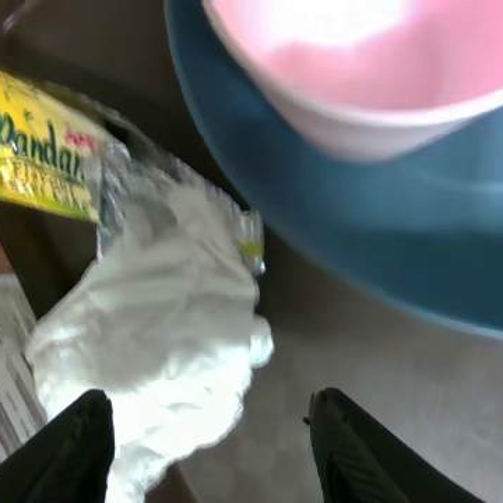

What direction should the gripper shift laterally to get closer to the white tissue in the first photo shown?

Left.

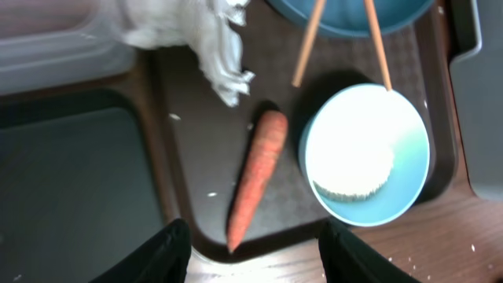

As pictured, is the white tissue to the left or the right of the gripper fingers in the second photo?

Left.

